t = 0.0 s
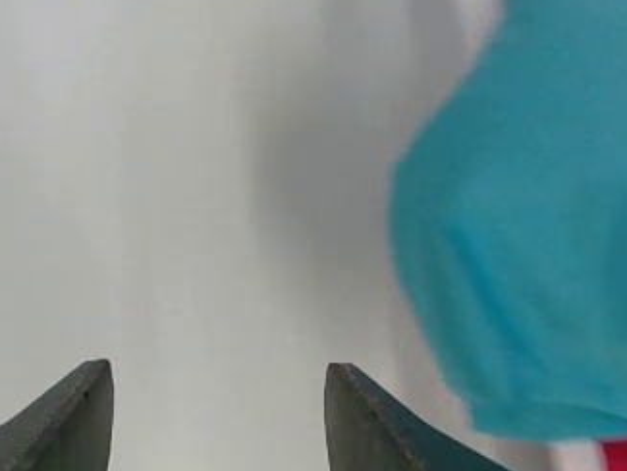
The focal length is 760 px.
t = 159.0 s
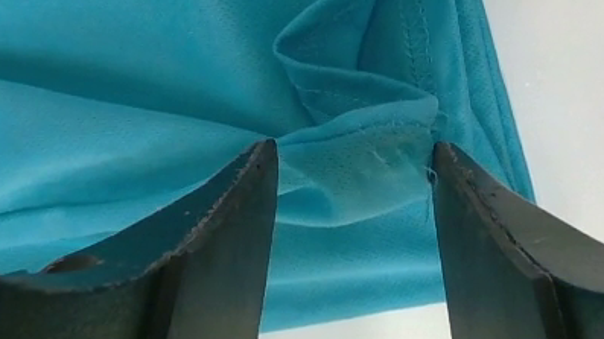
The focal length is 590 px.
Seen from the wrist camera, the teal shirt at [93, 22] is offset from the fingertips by 9.0 cm to the left.
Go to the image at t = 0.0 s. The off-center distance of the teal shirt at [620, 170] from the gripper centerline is 10.6 cm to the right.
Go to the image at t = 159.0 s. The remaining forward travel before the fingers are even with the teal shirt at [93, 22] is 6.3 cm.
